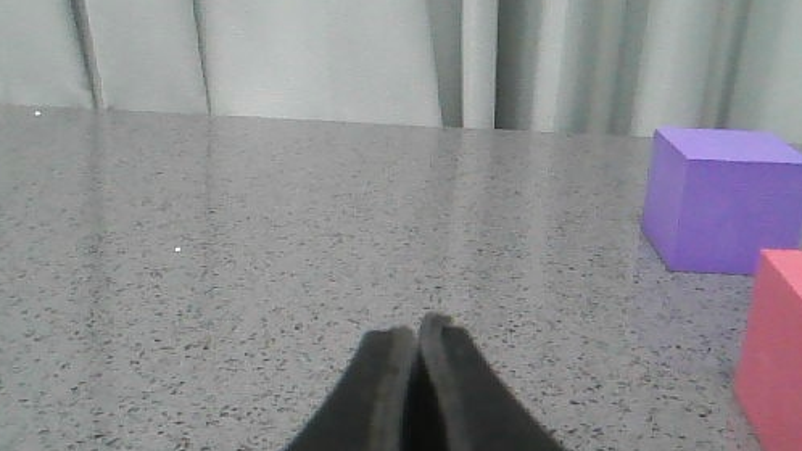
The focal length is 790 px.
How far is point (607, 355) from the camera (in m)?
0.319
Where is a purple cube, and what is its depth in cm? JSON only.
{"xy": [728, 190], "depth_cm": 38.2}
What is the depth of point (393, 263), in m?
0.397
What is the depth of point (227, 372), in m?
0.297
